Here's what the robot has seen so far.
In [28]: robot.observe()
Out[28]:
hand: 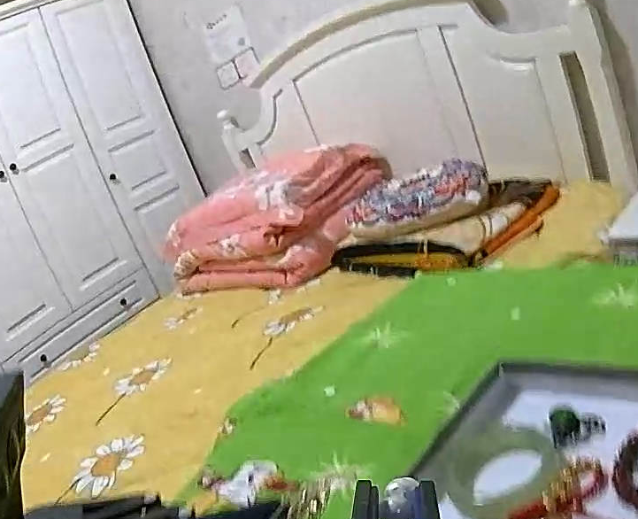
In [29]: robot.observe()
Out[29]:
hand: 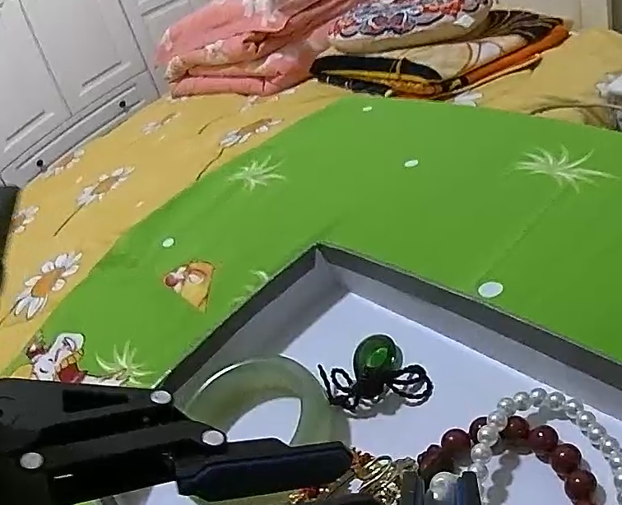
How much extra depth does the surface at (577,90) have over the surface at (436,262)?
0.54 m

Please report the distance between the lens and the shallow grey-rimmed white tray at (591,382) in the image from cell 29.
0.16 m

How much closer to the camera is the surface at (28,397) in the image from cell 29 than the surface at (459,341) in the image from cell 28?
0.37 m

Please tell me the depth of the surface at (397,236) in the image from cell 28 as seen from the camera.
1.28 m

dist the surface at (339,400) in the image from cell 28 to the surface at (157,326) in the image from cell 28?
1.34 m

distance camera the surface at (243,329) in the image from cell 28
1.37 m

